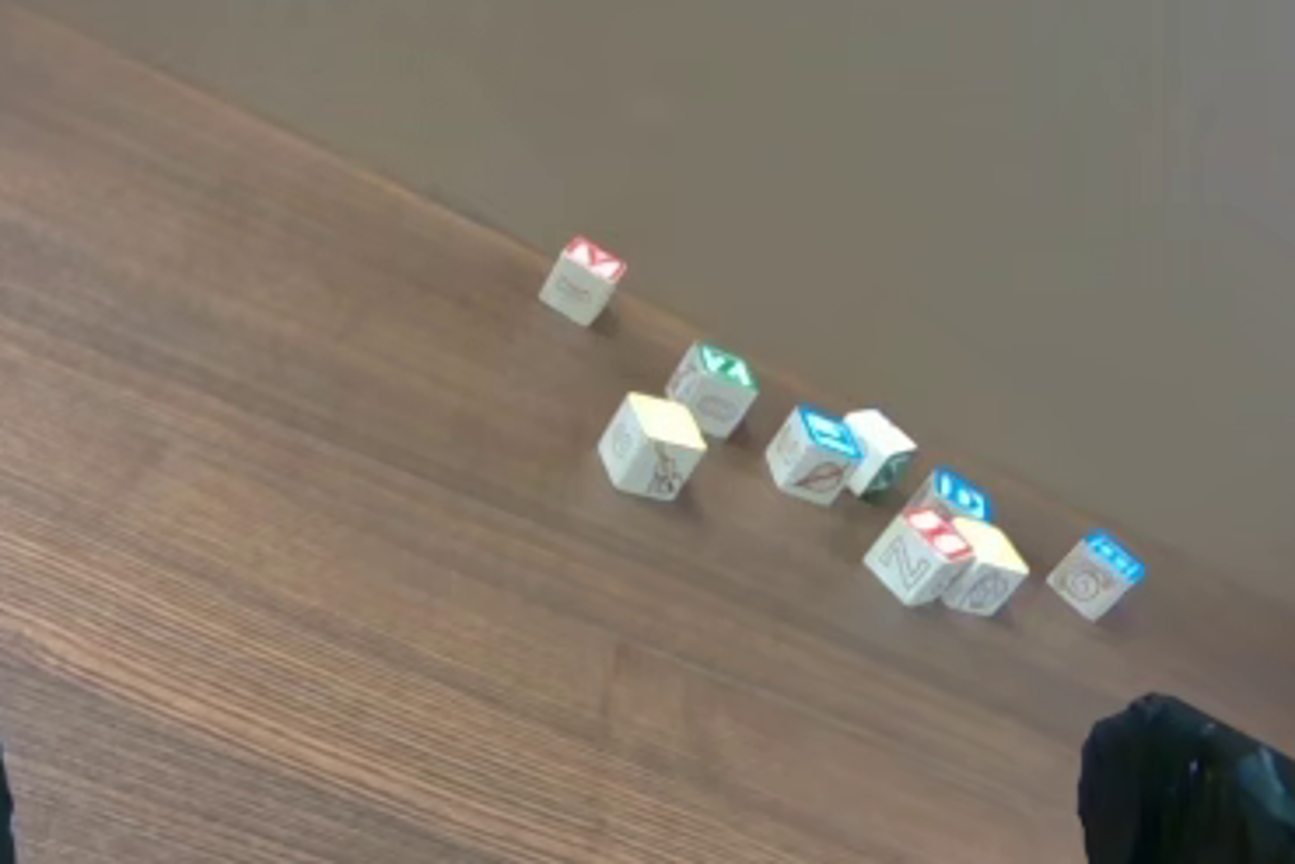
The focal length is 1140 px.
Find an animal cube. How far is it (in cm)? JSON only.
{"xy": [652, 442], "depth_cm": 45.8}
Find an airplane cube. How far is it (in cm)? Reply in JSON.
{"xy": [589, 267], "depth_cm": 56.5}
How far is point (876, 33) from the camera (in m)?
0.568
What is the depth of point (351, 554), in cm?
36.4
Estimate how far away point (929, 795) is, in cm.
39.8
